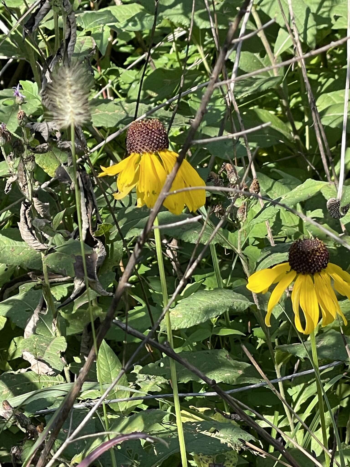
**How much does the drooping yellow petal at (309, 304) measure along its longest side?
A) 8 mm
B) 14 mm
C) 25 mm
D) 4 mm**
C) 25 mm

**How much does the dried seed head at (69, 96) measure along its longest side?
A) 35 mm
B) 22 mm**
B) 22 mm

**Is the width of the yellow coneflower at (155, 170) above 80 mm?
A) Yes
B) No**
B) No

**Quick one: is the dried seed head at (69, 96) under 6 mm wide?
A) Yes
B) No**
B) No

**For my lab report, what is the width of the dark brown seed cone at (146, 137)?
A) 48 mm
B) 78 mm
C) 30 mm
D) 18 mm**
D) 18 mm

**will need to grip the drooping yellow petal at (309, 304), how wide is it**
8 mm.

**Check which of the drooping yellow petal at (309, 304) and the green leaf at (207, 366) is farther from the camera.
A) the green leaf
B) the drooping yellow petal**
A) the green leaf

